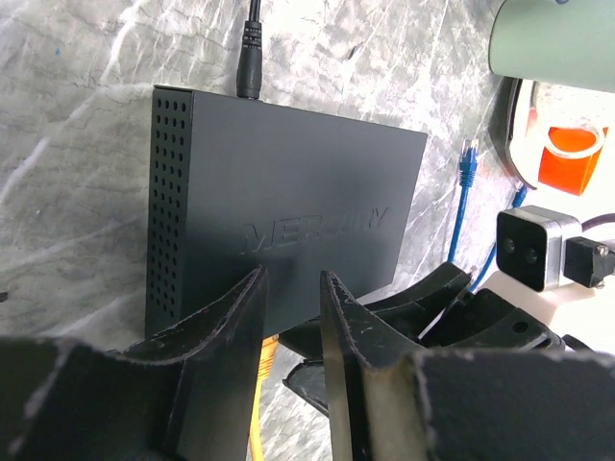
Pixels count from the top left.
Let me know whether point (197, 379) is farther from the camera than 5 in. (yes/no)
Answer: No
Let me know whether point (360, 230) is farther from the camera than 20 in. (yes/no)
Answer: No
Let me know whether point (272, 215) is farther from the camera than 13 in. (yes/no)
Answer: No
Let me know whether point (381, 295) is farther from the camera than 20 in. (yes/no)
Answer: No
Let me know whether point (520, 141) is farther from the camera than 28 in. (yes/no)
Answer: No
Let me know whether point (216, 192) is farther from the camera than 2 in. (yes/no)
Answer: Yes
